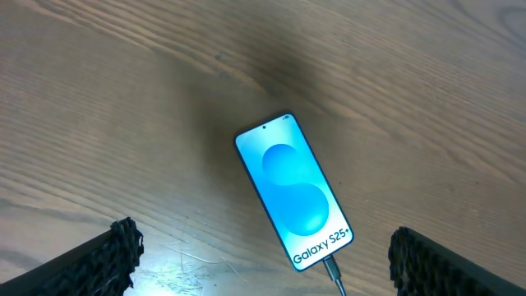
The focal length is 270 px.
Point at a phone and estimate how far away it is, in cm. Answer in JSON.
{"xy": [307, 218], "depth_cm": 28.2}
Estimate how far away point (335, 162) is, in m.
0.308
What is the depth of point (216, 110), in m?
0.297
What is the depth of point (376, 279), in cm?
29.1
